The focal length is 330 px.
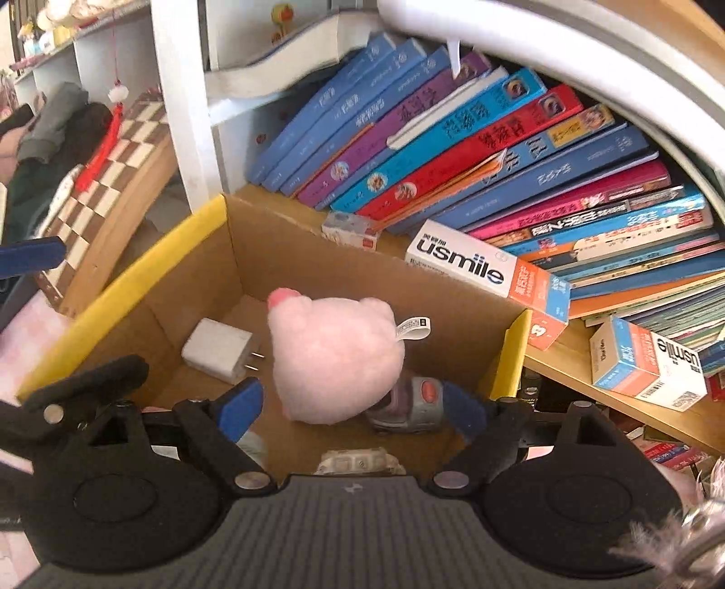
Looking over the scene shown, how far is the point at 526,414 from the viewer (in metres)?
0.080

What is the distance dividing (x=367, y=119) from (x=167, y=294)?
215 millimetres

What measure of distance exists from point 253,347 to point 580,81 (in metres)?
0.281

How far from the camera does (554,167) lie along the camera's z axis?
20.6 cm

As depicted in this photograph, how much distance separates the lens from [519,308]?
0.599ft

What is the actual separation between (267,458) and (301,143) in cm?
28.6

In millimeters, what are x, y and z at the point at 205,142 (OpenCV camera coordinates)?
(-128, -140, 255)

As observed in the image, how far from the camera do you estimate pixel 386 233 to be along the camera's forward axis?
31.4cm

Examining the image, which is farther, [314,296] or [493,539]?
[314,296]

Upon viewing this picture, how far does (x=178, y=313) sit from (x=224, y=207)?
0.299ft

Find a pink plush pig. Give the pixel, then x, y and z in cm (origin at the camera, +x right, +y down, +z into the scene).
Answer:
[335,354], at (-0.8, 2.7, 17.4)

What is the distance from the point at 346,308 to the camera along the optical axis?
0.618 ft

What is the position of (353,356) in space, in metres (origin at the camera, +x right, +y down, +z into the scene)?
(0.002, 0.029, 0.176)

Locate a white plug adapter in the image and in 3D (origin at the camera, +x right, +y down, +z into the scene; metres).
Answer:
(217, 349), at (-0.106, 0.038, 0.255)

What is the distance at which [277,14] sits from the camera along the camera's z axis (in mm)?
268

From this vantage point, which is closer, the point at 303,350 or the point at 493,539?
the point at 493,539

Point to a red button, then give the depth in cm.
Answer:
(429, 392), 22.6 cm

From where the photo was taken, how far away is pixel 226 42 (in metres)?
0.240

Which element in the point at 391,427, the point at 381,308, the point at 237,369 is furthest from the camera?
the point at 237,369

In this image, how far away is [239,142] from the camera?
13.36 inches
